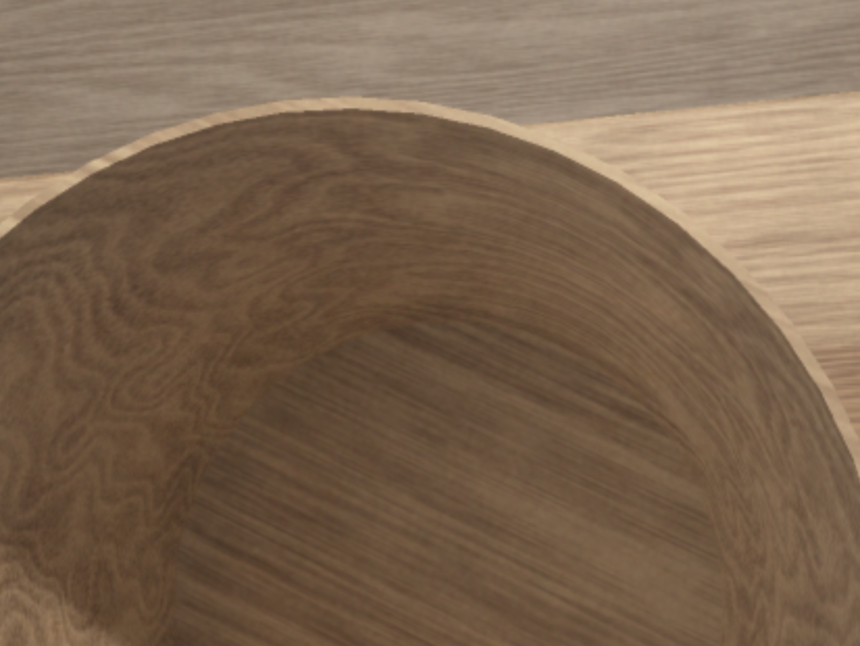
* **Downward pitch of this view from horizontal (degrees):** 77
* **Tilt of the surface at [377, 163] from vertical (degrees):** 1
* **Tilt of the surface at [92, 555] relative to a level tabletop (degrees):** 87
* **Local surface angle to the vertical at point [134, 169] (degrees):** 1
